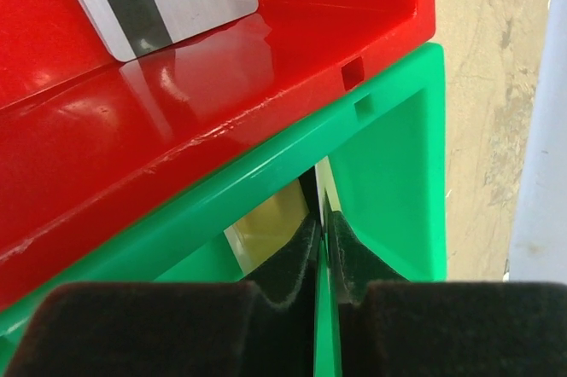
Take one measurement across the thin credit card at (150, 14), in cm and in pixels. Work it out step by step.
True size: about 5.0 cm
Opposite edges: (87, 14), (248, 14)
Size in the image = 248 - 87 = 161 px
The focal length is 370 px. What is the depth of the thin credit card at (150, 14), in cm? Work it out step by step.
Depth = focal length * true size / size in the image = 370 * 5.0 / 161 = 11.5 cm
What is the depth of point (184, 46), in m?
0.120
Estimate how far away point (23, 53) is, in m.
0.107
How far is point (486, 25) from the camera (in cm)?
26.4
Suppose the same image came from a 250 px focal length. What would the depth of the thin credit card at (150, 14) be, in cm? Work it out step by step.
Depth = focal length * true size / size in the image = 250 * 5.0 / 161 = 7.8 cm
